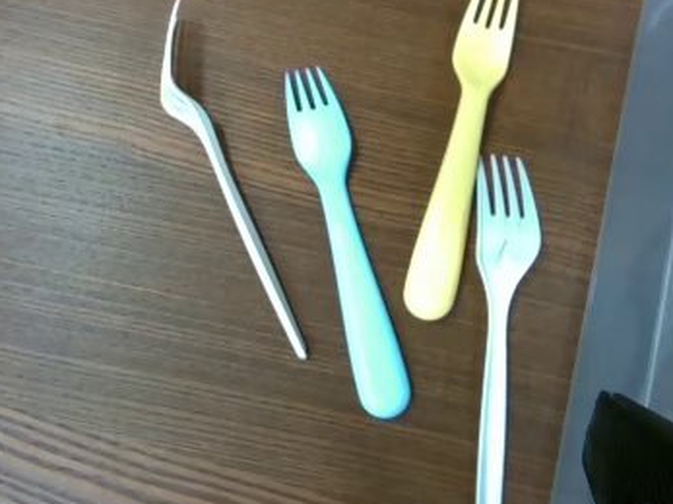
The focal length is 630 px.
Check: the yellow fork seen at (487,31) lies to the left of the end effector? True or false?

False

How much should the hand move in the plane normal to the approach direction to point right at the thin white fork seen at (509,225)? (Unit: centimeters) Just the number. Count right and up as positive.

(9.3, -5.4)

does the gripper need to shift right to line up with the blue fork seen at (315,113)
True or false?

True

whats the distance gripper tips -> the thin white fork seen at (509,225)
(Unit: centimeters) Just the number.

19.6

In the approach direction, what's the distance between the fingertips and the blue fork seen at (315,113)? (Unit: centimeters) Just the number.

19.4

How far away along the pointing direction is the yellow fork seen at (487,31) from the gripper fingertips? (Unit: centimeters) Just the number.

22.2

